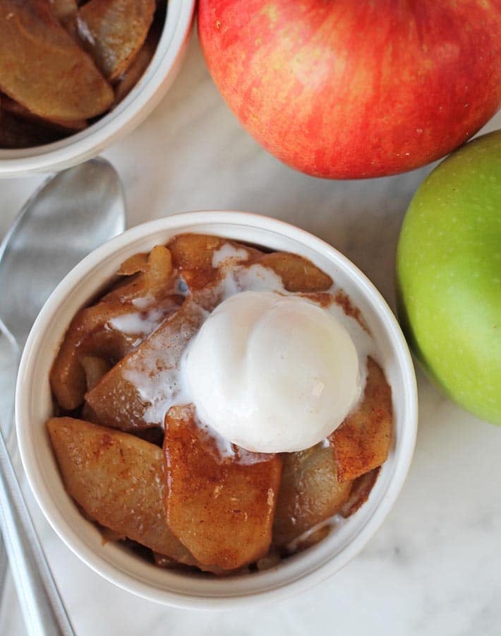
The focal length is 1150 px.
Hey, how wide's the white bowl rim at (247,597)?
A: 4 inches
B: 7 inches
A
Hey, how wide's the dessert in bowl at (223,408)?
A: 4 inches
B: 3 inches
A
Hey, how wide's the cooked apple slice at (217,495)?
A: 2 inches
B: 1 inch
B
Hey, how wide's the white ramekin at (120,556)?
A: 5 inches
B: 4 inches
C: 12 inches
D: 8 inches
B
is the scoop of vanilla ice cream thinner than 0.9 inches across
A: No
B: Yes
A
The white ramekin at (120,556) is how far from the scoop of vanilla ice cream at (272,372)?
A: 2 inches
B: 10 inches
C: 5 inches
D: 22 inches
A
